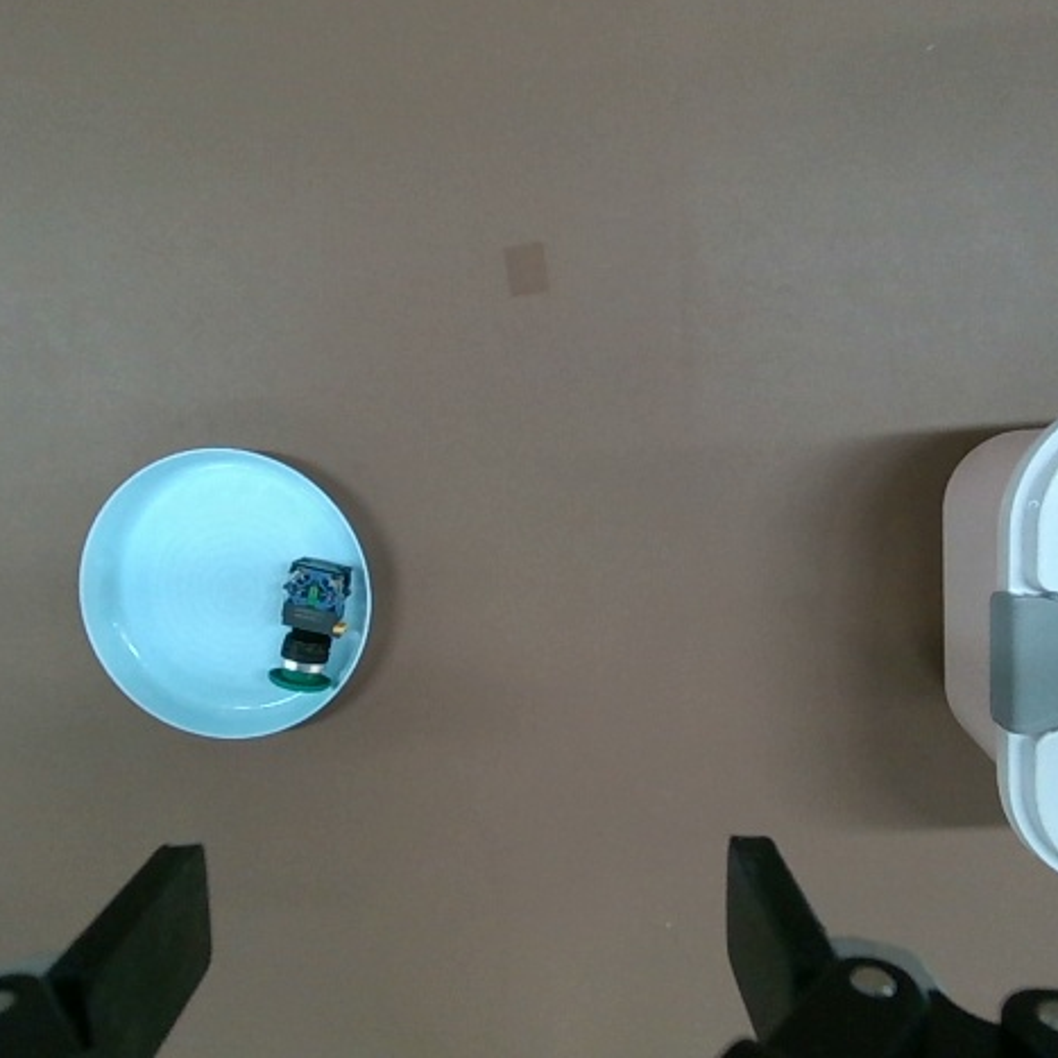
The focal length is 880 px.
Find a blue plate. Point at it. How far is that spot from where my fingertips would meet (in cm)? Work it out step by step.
Where the fingertips would meet: pixel (473, 856), depth ≈ 16.4 cm
Blue plate: pixel (191, 549), depth ≈ 56.2 cm
Ahead = object depth − fingertip depth = 56.2 − 16.4 = 39.8 cm
Right of the fingertips ≈ -20.6 cm
Down from the fingertips ≈ -4.6 cm
Total distance = √(ahead² + right² + down²) = √(39.8² + (-20.6)² + (-4.6)²) = 45.1 cm
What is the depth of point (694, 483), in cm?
54.2
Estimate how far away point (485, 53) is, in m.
0.516
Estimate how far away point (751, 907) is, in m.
0.130
